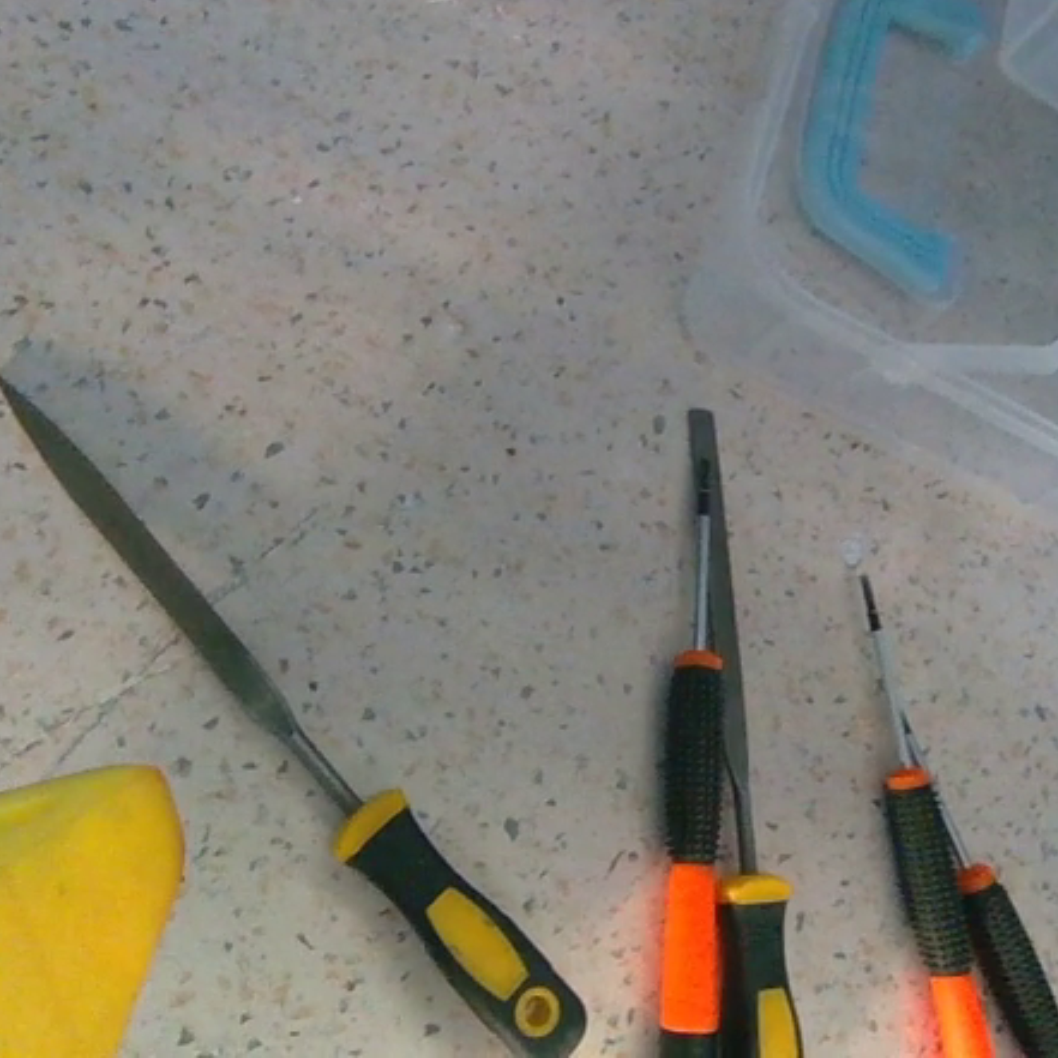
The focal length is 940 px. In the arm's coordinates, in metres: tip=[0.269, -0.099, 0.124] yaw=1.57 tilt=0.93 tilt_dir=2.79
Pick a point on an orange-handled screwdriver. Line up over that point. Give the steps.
Orange-handled screwdriver: pixel (692, 759)
Where the gripper would land: (421, 834)
Gap right in the image ≈ 0.059 m
Gap up in the image ≈ 0.017 m
Image right, in the arm's axes = (cos(yaw), sin(yaw)) = (cos(1.57), sin(1.57)) = (0.001, 1.000)
Image up, in the arm's axes = (-sin(yaw), cos(yaw)) = (-1.000, 0.001)
Move = gap right × image right + gap up × image up = 0.059 × (0.001, 1.000) + 0.017 × (-1.000, 0.001) = (-0.017, 0.059) m
Goal = tip + move = (0.269, -0.099) + (-0.017, 0.059) = (0.252, -0.040) m
Distance to move = √((-0.017)² + 0.059²) = 0.061 m
Lined up to begin with (within 0.02 m)? 0.061 ≥ 0.02, so no
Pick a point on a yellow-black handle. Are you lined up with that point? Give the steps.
Yellow-black handle: pixel (495, 968)
Where the gripper would land: (421, 834)
Gap right in the image ≈ 0.015 m
Gap up in the image ≈ -0.023 m
Image right, in the arm's axes = (cos(yaw), sin(yaw)) = (cos(1.57), sin(1.57)) = (0.001, 1.000)
Image up, in the arm's axes = (-sin(yaw), cos(yaw)) = (-1.000, 0.001)
Move = gap right × image right + gap up × image up = 0.015 × (0.001, 1.000) + (-0.023) × (-1.000, 0.001) = (0.023, 0.015) m
Goal = tip + move = (0.269, -0.099) + (0.023, 0.015) = (0.292, -0.084) m
Distance to move = √(0.023² + 0.015²) = 0.027 m
Lined up (within 0.02 m)? 0.027 ≥ 0.02, so no
